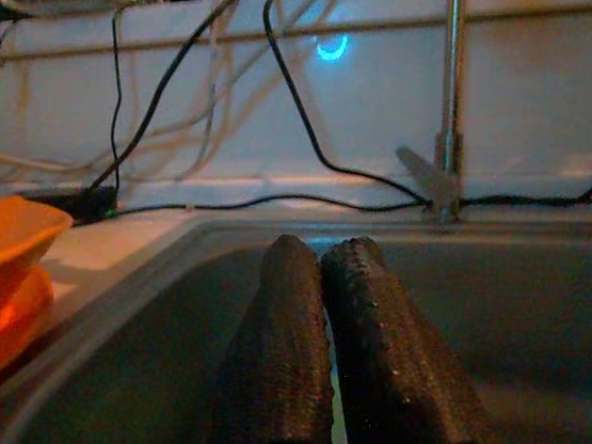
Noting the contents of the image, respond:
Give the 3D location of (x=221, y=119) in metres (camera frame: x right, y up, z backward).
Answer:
(-0.087, 0.120, -0.497)

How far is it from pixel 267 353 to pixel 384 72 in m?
0.43

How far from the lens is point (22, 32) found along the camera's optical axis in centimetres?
49.7

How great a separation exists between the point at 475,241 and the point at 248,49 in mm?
302

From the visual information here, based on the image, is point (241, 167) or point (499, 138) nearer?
point (499, 138)

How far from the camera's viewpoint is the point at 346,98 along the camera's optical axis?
459 mm

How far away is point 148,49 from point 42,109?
0.17 metres

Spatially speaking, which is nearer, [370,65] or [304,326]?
[304,326]

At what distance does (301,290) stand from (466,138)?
1.419ft

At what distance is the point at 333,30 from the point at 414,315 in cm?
42.0

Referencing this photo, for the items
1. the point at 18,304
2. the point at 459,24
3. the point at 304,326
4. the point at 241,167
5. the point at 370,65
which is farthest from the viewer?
the point at 241,167

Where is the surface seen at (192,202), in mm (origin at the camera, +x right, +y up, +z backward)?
(-127, 24, -522)

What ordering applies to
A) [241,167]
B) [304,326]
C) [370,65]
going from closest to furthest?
[304,326], [370,65], [241,167]

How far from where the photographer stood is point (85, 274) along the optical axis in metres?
0.34

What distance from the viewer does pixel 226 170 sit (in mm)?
520

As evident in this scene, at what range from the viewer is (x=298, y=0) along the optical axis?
0.42 metres

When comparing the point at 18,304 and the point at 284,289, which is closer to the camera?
the point at 284,289

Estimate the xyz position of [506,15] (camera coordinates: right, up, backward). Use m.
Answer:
(0.197, 0.194, -0.400)

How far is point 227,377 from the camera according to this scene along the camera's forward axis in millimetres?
63

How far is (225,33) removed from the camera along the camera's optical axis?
0.45 m

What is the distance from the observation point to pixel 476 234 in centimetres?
40.2

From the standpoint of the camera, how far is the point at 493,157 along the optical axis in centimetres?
45.8

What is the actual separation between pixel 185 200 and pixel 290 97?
178 millimetres
